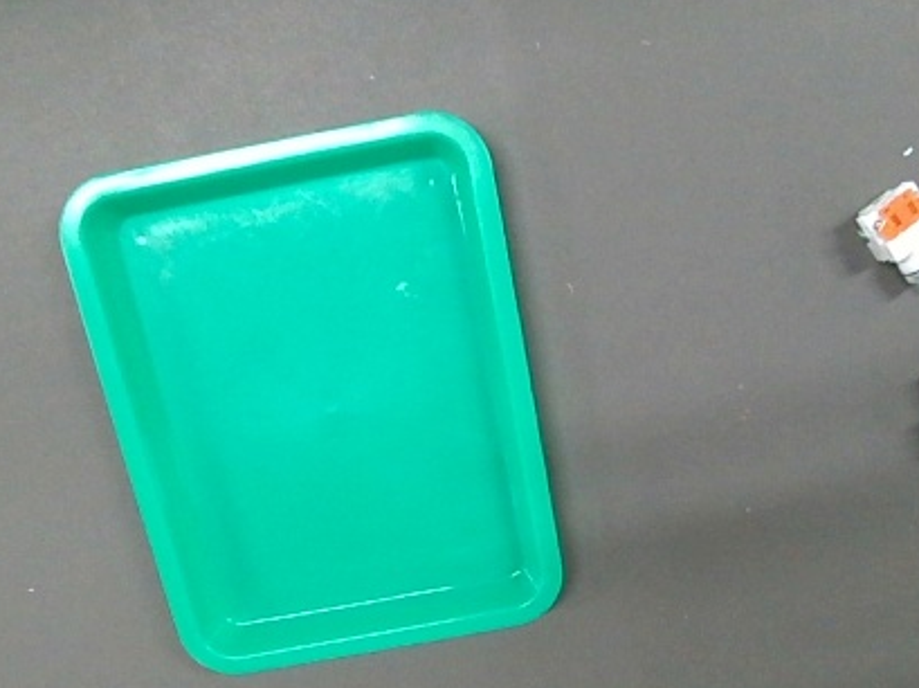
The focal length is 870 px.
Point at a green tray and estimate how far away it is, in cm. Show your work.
Location: (299, 304)
Endpoints: (264, 143), (364, 651)
Span in pixels = √((364 - 264)² + (651 - 143)²) = 518 px
Real span ≈ 33.3 cm
Depth = focal length × real span / span in pixels = 870 × 33.3 / 518 = 55.9 cm
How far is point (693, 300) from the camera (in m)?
0.57
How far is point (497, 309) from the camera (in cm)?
53.7
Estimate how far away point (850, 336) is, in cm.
57.6
